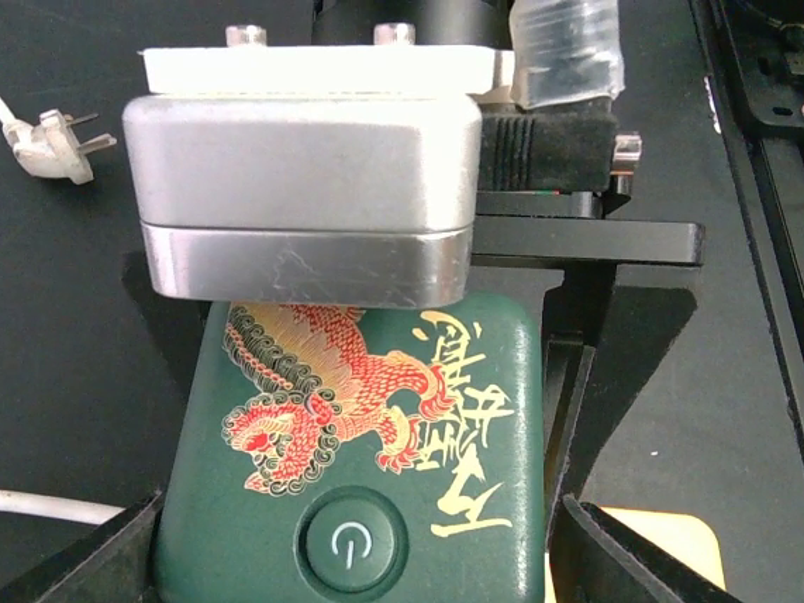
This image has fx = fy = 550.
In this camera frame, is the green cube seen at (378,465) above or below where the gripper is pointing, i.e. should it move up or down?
Up

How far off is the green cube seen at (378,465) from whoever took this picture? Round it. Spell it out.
Eight centimetres

